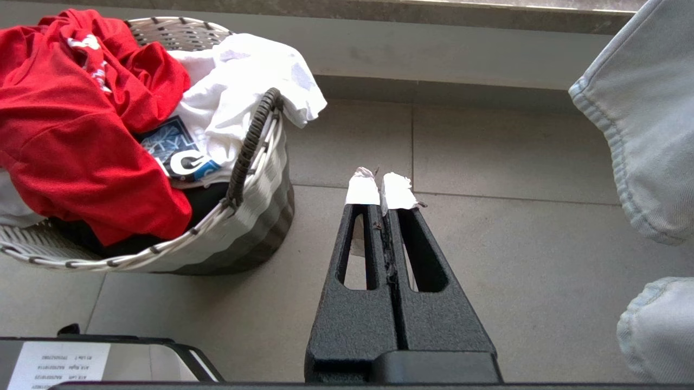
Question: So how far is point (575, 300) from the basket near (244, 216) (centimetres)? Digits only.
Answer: 64.7

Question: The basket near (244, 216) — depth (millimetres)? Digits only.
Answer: 423

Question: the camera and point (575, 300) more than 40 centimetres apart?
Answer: yep

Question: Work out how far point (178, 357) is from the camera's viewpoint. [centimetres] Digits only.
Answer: 40.4

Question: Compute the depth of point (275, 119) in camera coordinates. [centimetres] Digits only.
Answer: 41.4

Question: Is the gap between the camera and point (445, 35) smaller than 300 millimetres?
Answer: nope

